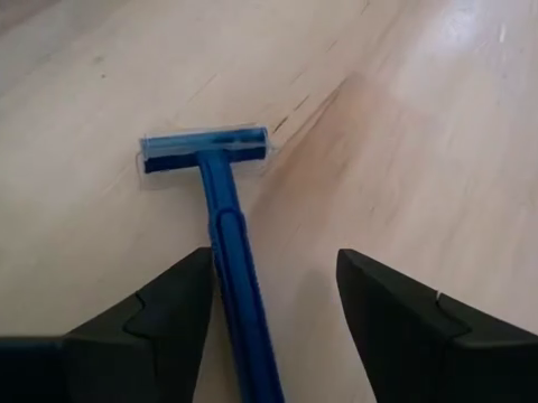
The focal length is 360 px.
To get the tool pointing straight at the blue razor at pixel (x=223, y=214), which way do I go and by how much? 1.6 centimeters left and 1.9 centimeters up.
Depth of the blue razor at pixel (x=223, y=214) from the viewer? Roughly 9.8 centimeters.
